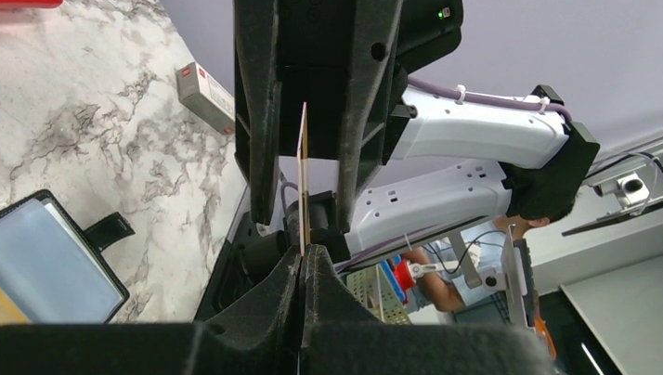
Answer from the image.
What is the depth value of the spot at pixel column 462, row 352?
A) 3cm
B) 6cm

A

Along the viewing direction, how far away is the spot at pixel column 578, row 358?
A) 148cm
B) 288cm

B

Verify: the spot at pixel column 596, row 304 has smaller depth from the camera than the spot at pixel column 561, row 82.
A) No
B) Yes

A

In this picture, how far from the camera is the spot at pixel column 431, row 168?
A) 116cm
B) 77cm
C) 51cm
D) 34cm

B

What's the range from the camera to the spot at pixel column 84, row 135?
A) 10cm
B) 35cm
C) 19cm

B

